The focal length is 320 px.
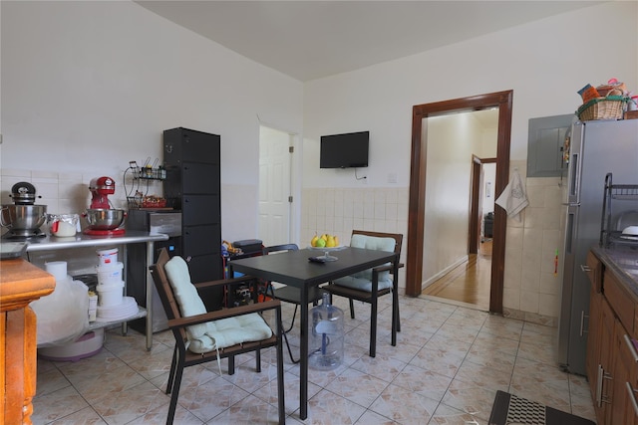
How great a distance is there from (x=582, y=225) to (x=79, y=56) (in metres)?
3.92

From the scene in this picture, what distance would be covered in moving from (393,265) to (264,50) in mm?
2894

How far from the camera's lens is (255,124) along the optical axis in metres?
4.16

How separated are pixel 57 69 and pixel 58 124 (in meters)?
0.43

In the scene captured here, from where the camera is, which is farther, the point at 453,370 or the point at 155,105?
the point at 155,105

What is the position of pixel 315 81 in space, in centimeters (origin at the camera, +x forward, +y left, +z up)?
(470, 5, 192)

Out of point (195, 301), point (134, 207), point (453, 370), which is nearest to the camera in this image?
point (195, 301)

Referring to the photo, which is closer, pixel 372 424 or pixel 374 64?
pixel 372 424

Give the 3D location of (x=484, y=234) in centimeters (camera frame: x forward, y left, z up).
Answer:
(973, -500, -66)

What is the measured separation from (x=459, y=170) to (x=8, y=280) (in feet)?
19.5

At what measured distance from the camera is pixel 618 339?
4.30ft

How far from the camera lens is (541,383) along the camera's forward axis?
210cm

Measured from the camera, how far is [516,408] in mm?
1840

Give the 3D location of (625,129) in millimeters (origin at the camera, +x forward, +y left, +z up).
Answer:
(1961, -1861, 502)

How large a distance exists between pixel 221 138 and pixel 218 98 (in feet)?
1.51

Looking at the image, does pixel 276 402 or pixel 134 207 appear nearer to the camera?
pixel 276 402

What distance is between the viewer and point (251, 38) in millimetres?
3518

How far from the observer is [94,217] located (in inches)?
92.1

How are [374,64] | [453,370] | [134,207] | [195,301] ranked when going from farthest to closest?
[374,64]
[134,207]
[453,370]
[195,301]

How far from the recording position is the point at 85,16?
263cm

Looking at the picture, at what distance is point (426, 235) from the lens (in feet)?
14.1

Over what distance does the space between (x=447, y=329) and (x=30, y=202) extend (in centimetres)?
341

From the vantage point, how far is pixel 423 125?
387cm
